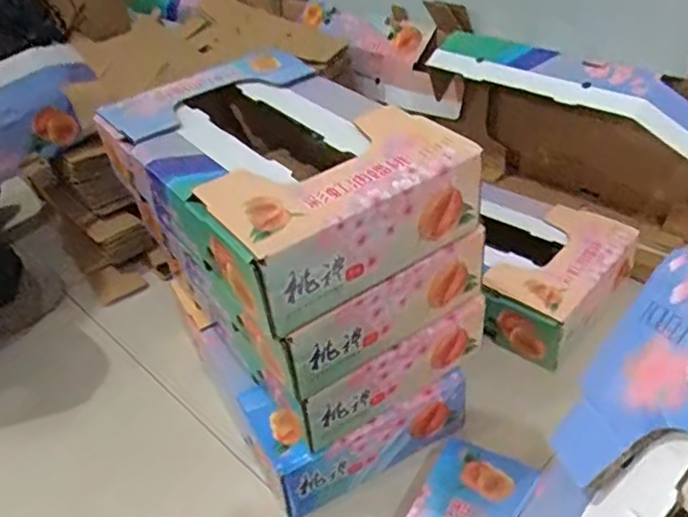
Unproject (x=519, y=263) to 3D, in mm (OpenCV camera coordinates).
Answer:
(253, 8, 922)

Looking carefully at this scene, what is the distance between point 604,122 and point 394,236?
65.3 centimetres

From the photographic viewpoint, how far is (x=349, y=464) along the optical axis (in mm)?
728

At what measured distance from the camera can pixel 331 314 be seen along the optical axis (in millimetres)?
588

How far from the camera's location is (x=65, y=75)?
116.2cm

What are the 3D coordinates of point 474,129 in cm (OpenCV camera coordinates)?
(25.7, -25.4, 126.4)

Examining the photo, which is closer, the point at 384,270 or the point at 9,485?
the point at 384,270

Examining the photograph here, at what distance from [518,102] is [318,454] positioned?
2.604 feet

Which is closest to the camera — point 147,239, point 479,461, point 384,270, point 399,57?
point 384,270

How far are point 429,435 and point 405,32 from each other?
89.1cm

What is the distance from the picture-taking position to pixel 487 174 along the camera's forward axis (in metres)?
1.27

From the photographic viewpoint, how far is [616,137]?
107.4cm

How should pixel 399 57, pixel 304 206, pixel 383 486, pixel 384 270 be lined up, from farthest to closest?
1. pixel 399 57
2. pixel 383 486
3. pixel 384 270
4. pixel 304 206

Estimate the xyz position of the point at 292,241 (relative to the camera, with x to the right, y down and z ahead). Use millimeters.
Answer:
(-42, -14, 517)

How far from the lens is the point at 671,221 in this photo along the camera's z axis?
1.09 meters

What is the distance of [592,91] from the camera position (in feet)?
3.23

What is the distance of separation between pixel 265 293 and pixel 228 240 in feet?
0.18

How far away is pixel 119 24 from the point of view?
220.9cm

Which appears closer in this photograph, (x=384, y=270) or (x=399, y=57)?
(x=384, y=270)

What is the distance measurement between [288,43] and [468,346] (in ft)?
3.22

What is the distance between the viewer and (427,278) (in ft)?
2.14

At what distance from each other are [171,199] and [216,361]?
0.32 m

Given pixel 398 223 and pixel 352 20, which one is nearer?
pixel 398 223
